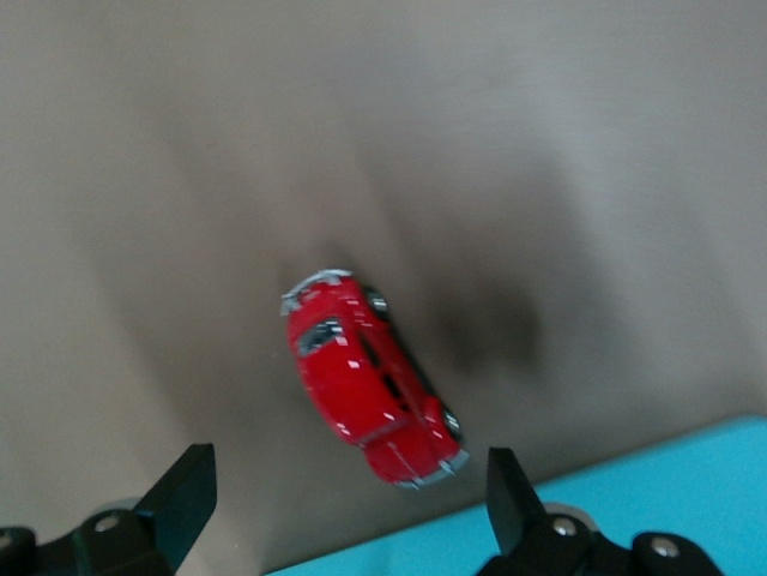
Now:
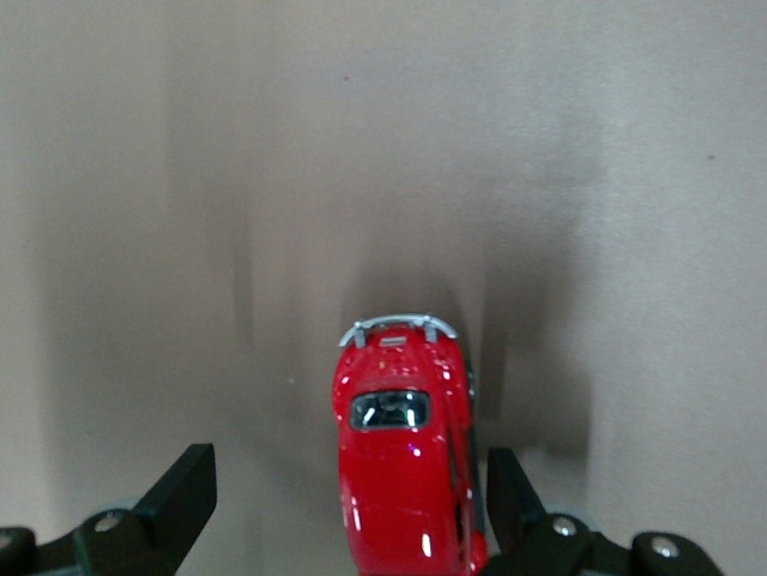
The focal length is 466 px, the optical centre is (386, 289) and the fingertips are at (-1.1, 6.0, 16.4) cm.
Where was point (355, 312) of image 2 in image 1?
[285, 290]
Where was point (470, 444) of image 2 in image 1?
[391, 339]
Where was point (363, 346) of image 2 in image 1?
[298, 308]
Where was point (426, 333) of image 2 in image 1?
[329, 281]
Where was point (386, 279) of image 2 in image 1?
[294, 259]
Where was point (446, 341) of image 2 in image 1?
[346, 279]
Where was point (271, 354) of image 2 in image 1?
[251, 342]
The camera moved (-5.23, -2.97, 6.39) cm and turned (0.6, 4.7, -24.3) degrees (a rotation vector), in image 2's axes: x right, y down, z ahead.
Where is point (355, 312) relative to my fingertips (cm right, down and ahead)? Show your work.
In image 1: (285, 290)
Lens distortion: small
Without the rotation = (285, 290) rotated by (-0.6, -4.7, 24.3) degrees = (253, 244)
Shift in x = 253 - 355 = -102 px
Pixels from centre = 253 - 386 = -133 px
Depth = (focal length * move right - pixels from centre * move ahead) / shift = (466 * (-5.23) - (-133) * 6.39) / (-102) = (-2437.18 - (-849.87)) / (-102) = -1587.31 / (-102) = 15.6 cm
Right of the camera = (x - centre x) * depth / focal length = (355 - 386) * 15.6 / 466 = -1.0 cm
Down from the camera = (y - centre y) * depth / focal length = (312 - 289) * 15.6 / 466 = 0.8 cm
Offset = (right, down, depth) - fingertips = (-1.0, 0.8, 15.6) - (-1.1, 6.0, 16.4) = (0.1, -5.2, -0.8) cm
Between the fingers? no
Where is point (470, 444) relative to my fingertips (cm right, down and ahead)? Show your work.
In image 1: (391, 339)
Lens distortion: small
Without the rotation = (391, 339) rotated by (-0.6, -4.7, 24.3) degrees = (332, 334)
Shift in x = 332 - 470 = -138 px
Pixels from centre = 332 - 386 = -54 px
Depth = (focal length * move right - pixels from centre * move ahead) / shift = (466 * (-5.23) - (-54) * 6.39) / (-138) = (-2437.18 - (-345.06)) / (-138) = -2092.12 / (-138) = 15.2 cm
Right of the camera = (x - centre x) * depth / focal length = (470 - 386) * 15.2 / 466 = 2.7 cm
Down from the camera = (y - centre y) * depth / focal length = (444 - 289) * 15.2 / 466 = 5.1 cm
Offset = (right, down, depth) - fingertips = (2.7, 5.1, 15.2) - (-1.1, 6.0, 16.4) = (3.8, -0.9, -1.2) cm
Between the fingers? maybe
